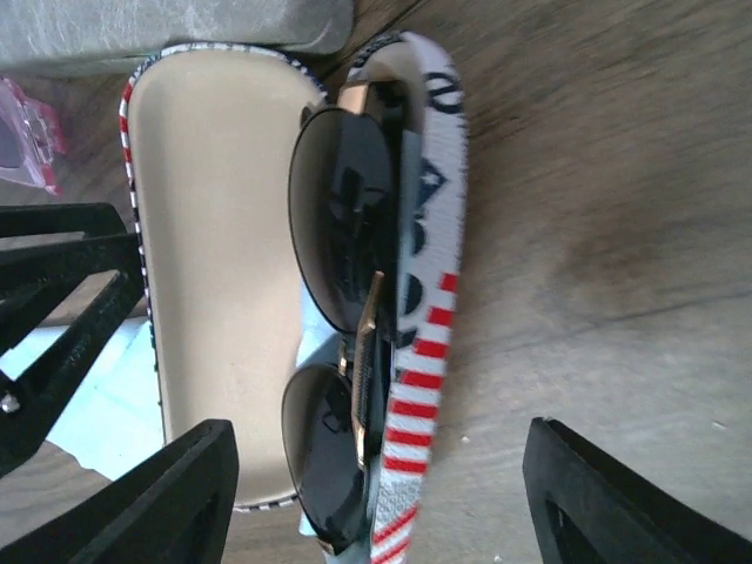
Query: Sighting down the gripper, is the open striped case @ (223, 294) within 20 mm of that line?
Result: no
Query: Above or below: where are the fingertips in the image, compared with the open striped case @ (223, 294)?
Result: below
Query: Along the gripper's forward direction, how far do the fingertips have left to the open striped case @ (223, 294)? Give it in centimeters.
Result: 6.9 cm
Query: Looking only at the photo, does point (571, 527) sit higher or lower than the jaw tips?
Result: lower
